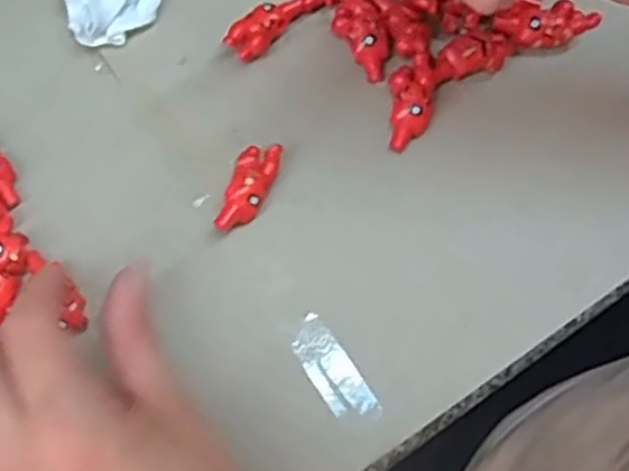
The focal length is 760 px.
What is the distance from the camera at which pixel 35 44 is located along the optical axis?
1.129 feet

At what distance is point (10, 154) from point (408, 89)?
178 mm

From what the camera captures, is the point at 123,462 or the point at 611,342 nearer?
the point at 123,462

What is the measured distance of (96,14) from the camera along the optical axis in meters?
0.333

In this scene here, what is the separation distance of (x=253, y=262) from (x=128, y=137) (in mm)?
83

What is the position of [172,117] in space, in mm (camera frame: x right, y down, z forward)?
(-65, -54, 341)

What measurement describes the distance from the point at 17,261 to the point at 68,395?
0.325 feet

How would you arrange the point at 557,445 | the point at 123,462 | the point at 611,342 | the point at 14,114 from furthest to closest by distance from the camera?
the point at 611,342 → the point at 557,445 → the point at 14,114 → the point at 123,462

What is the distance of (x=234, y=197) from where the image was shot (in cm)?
31.3

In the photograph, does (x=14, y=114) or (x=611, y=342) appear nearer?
(x=14, y=114)

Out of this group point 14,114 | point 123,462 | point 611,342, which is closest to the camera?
point 123,462

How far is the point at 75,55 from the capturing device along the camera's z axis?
344mm

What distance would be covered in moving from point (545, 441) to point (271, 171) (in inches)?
7.25

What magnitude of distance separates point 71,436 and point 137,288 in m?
0.071

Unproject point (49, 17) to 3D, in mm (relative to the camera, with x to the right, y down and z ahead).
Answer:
(-126, -105, 349)

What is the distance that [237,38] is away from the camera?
1.115 feet

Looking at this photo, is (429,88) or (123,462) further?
(429,88)

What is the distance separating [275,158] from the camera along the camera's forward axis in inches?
12.70

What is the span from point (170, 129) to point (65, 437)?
0.164 metres

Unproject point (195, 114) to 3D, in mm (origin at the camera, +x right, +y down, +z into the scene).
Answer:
(-55, -55, 343)

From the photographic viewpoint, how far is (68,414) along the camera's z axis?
0.219m

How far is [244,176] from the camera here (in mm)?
317

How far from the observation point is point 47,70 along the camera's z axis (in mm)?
341
